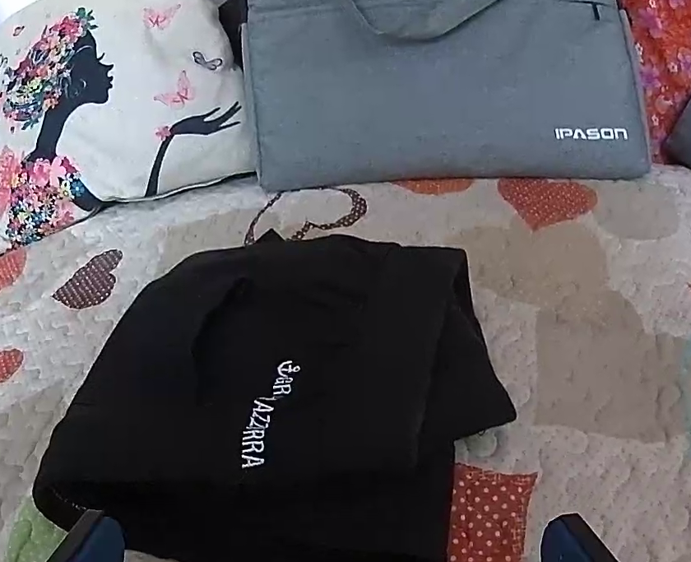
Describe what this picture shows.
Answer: A black garment with white lettering lies on a quilt patterned with hearts, in front of a grey IPASON bag and a pillow printed with a woman's silhouette and flowers.
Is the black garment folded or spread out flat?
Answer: Folded
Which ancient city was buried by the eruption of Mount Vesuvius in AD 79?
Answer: Pompeii
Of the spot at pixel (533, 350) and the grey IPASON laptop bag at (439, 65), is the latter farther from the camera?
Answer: yep
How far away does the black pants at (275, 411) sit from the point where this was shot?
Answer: 18.7 centimetres
